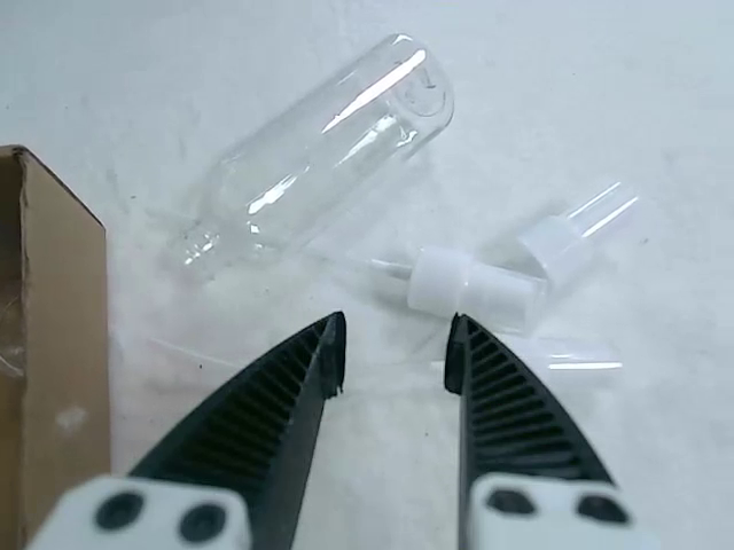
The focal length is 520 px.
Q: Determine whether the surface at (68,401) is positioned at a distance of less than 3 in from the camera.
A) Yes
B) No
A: B
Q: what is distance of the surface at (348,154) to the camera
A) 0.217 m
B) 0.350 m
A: A
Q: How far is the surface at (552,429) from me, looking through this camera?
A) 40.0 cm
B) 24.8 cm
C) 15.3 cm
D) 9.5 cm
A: D
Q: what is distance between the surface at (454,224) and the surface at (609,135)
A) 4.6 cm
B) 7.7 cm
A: B
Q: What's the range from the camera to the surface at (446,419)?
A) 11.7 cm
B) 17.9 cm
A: B
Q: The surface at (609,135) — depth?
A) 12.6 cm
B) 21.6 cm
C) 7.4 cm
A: B
